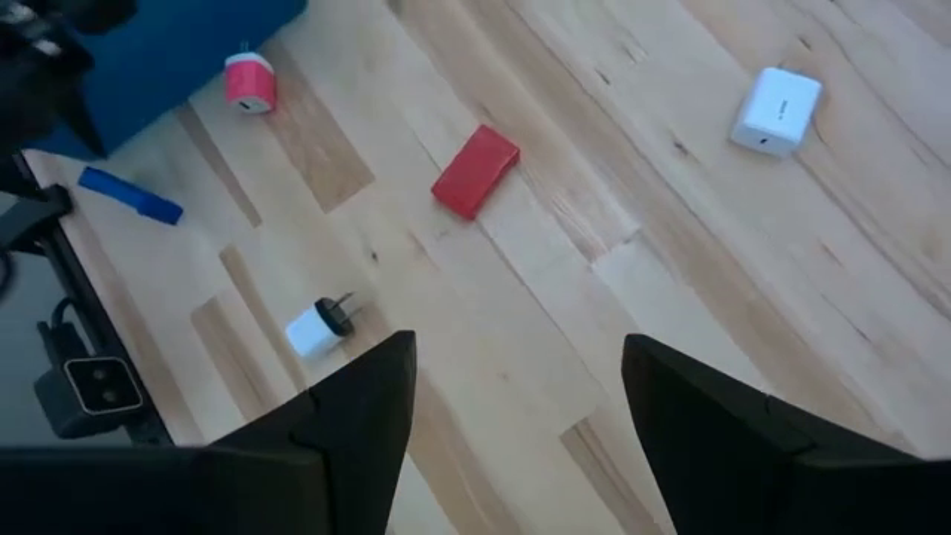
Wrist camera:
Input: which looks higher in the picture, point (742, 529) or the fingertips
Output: the fingertips
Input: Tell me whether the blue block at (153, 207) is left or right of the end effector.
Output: left
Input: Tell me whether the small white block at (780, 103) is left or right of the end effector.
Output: right
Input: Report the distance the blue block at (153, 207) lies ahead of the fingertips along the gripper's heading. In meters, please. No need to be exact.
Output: 0.25 m
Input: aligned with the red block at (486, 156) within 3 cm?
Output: yes
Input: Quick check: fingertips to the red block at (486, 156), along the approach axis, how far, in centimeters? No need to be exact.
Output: 25 cm
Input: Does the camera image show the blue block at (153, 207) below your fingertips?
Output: no
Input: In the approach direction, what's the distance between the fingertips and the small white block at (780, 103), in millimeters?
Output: 235 mm
